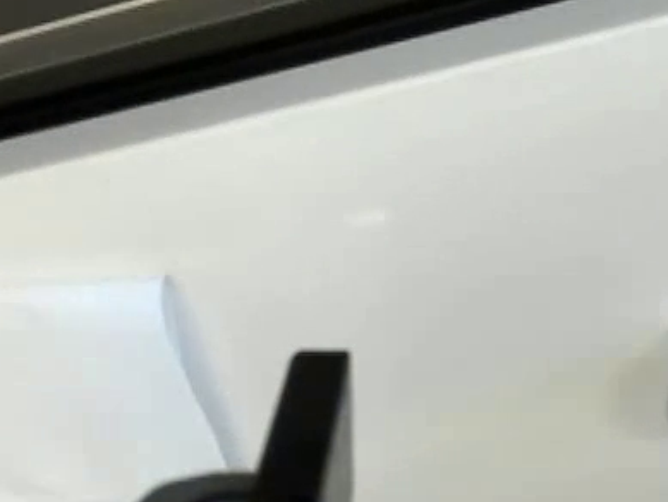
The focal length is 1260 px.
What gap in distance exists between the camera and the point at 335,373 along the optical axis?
0.488ft

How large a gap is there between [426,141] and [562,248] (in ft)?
0.243

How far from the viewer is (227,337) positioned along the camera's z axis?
1.845ft

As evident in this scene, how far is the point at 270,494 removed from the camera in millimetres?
121

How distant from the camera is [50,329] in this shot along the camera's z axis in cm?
55.0

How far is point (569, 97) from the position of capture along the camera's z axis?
479 mm

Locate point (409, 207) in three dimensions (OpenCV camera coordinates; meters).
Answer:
(0.031, -0.018, 0.514)

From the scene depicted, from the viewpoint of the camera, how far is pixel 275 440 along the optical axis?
0.133m

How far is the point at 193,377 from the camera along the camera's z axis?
0.577 meters

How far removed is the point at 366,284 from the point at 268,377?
7.0 centimetres

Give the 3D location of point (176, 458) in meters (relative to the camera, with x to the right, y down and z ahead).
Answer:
(-0.072, 0.096, 0.593)

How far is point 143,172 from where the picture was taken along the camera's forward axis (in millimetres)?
520

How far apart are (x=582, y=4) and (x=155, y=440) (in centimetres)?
27.5

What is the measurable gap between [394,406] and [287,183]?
0.406 feet

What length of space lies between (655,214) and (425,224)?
9.4 cm

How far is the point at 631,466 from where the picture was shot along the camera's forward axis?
577 mm

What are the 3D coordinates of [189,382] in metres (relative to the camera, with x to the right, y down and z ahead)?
(-0.064, 0.059, 0.575)
